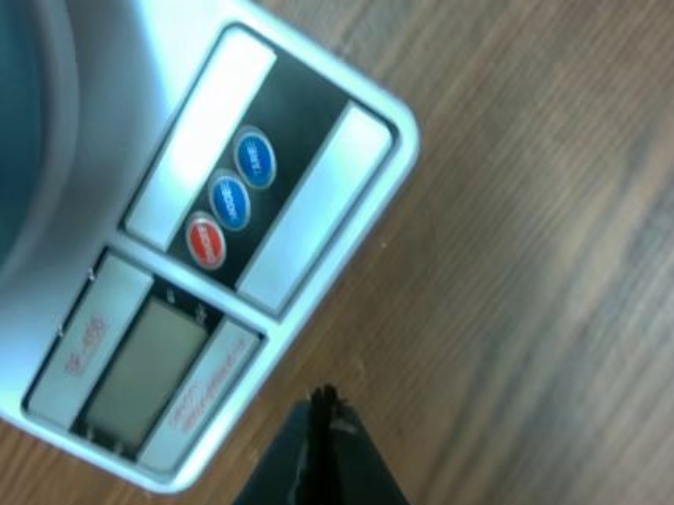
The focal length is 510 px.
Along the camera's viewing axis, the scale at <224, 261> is 15.1 centimetres out.
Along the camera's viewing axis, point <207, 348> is 15.9 centimetres out.
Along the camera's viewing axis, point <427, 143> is 15.6 centimetres out.
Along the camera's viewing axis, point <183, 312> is 15.5 centimetres out.
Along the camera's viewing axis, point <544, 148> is 15.3 centimetres out.
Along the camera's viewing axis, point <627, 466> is 17.6 centimetres out.
